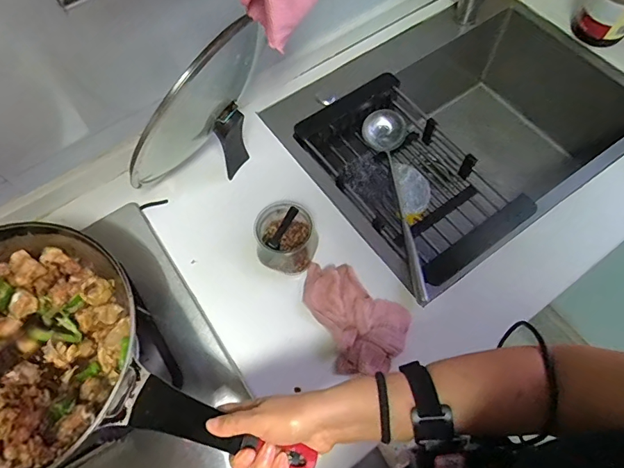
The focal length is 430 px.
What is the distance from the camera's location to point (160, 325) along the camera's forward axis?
642 mm

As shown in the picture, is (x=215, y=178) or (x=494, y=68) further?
(x=494, y=68)

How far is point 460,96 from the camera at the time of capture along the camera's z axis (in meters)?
1.176

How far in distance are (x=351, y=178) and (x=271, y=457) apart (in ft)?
1.713

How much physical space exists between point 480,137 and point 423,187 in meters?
0.422

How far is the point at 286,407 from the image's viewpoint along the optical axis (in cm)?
39.5

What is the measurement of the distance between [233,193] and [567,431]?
0.571 m

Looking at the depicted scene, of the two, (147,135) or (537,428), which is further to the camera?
(147,135)

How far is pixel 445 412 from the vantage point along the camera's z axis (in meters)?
0.390

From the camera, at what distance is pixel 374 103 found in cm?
87.6

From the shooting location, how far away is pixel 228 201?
74.8cm

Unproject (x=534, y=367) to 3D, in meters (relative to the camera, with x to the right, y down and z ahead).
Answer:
(0.197, 0.119, 0.386)

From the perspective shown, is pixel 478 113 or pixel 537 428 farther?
pixel 478 113

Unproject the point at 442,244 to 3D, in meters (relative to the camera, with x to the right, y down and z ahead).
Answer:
(0.235, 0.018, 0.778)

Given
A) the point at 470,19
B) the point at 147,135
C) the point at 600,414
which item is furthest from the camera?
the point at 470,19

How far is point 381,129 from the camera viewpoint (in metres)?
0.877

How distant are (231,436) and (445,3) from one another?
3.266 ft

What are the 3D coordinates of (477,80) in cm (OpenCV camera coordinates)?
(43.2, -40.3, 113.6)

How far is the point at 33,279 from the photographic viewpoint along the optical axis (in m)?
0.552

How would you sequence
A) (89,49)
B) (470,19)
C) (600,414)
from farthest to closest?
(470,19)
(89,49)
(600,414)

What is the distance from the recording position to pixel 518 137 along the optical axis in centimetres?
108.7

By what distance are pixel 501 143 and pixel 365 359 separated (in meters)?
0.791

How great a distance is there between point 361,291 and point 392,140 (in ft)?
1.232
